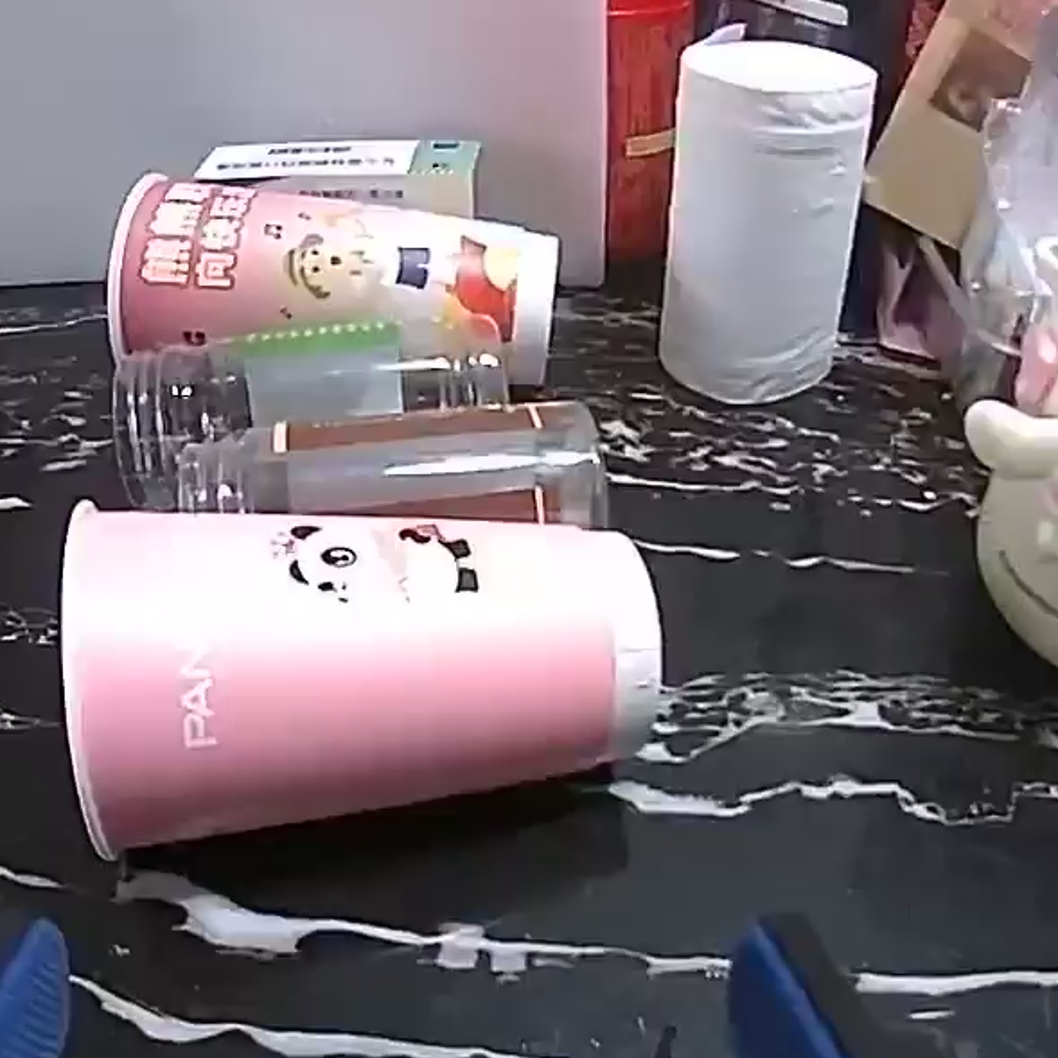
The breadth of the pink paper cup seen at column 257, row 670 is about 7.0 centimeters.
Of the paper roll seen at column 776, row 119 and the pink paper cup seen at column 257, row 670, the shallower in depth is the pink paper cup.
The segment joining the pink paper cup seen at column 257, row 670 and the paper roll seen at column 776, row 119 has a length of 26.5 centimeters.
